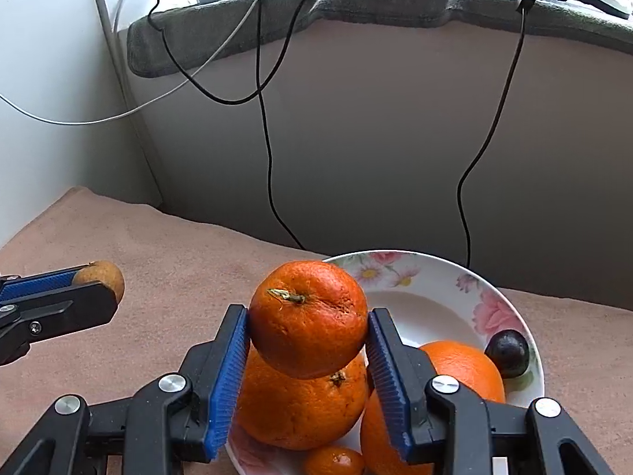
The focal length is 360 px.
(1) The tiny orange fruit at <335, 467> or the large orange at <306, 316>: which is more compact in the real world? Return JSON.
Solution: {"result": "tiny orange fruit"}
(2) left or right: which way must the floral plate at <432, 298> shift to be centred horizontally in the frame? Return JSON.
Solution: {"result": "left"}
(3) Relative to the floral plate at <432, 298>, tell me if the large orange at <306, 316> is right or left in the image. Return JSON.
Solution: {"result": "left"}
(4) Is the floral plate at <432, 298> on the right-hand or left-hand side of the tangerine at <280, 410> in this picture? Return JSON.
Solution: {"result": "right"}
